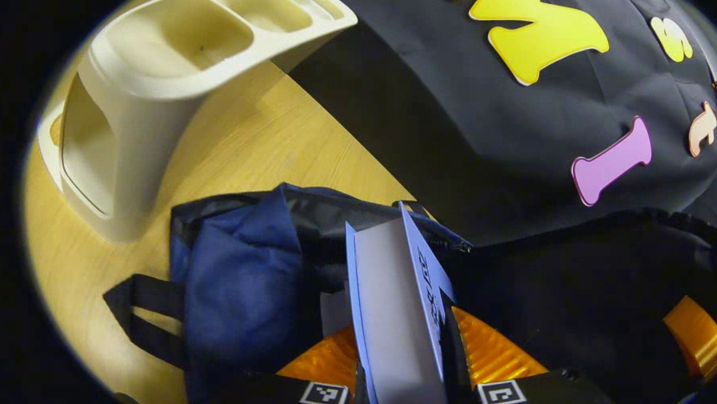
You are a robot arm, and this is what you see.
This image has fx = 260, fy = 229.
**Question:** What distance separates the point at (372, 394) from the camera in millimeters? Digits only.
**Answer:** 78

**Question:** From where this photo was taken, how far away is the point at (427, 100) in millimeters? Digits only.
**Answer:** 411

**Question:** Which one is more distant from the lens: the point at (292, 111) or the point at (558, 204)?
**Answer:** point at (558, 204)

